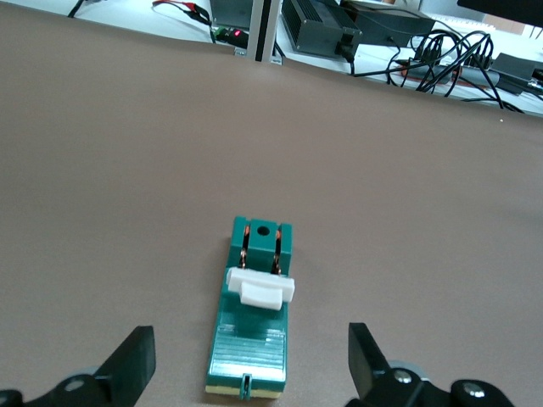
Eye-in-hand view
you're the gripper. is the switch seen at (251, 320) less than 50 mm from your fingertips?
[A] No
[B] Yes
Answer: [B]
